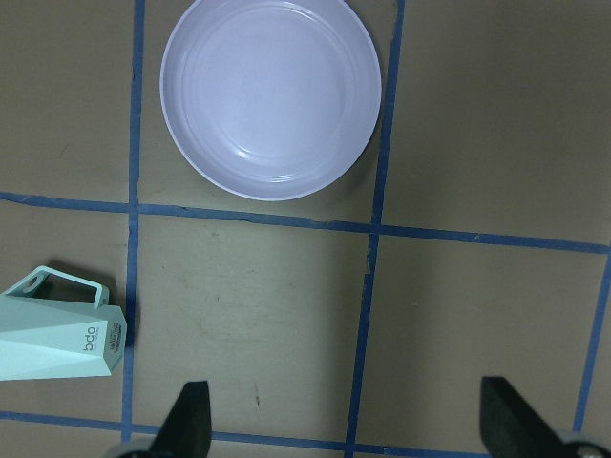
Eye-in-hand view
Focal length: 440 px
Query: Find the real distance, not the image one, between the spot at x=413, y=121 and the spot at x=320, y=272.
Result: 17 centimeters.
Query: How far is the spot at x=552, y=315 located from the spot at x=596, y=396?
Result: 11 centimeters.
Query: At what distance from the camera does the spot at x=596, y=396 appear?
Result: 47 centimeters.
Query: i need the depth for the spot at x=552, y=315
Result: 46 centimeters.
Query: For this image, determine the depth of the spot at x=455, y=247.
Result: 45 centimeters.
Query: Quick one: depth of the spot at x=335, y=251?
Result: 45 centimeters.
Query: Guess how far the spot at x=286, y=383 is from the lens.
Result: 47 centimeters.
